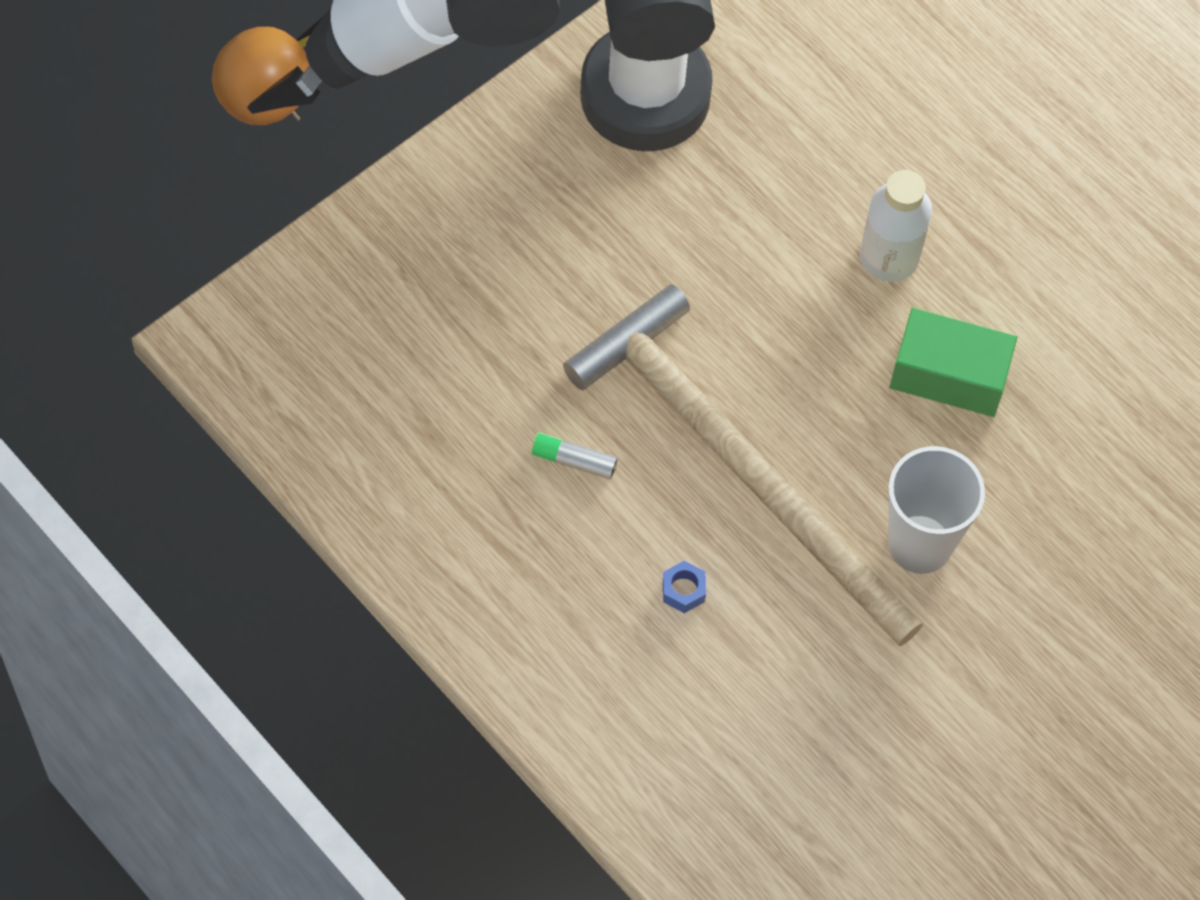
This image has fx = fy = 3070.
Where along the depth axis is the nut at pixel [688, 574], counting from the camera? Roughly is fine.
2.3 m from the camera.
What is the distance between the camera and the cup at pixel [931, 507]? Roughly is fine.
I'd estimate 2.4 m.
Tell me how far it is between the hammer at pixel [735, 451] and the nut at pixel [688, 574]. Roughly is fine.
Best guess: 0.1 m.
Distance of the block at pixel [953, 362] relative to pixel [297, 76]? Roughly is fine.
The distance is about 0.6 m.
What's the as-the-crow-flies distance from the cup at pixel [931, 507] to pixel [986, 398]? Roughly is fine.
0.1 m or so.
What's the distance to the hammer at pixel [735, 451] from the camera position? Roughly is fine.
Close to 2.4 m.
